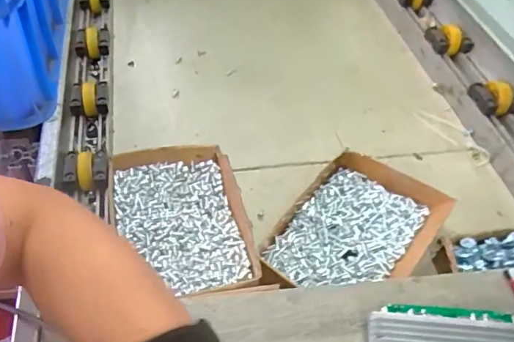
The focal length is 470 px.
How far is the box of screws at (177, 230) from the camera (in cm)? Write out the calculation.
Opposite edges: (185, 146), (185, 295)
Physical size ≈ 17.5 cm
Size in pixels = 295 - 146 = 149 px
Distance = focal length * physical size / size in pixels = 470 * 17.5 / 149 = 55.2 cm
